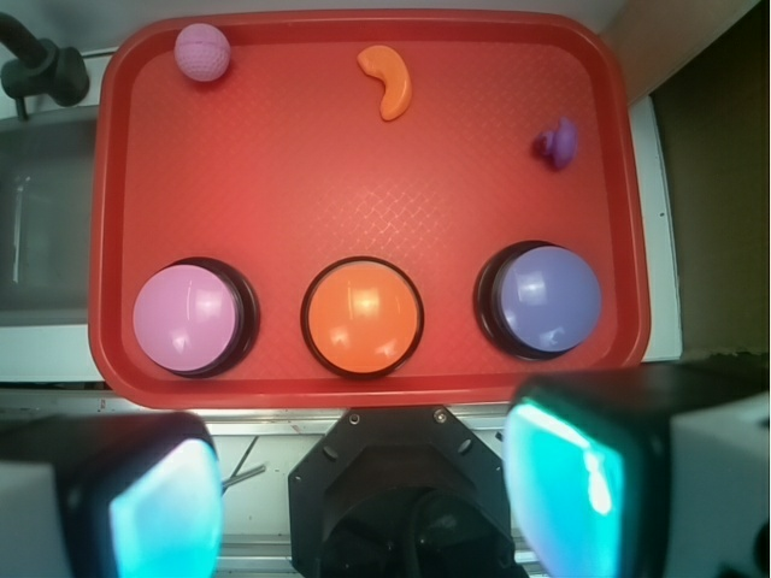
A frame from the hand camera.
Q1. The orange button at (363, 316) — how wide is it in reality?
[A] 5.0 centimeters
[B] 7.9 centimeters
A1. B

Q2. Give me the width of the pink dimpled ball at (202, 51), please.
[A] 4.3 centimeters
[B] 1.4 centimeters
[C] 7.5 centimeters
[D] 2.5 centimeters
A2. A

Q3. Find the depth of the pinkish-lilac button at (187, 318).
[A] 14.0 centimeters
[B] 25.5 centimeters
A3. B

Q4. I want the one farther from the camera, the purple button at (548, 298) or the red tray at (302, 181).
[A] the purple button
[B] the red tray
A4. B

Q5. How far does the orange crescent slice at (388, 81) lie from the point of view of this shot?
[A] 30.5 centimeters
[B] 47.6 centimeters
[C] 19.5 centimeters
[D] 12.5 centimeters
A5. A

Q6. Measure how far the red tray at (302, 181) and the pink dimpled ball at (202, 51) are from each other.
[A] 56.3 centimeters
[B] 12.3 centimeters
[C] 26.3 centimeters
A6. B

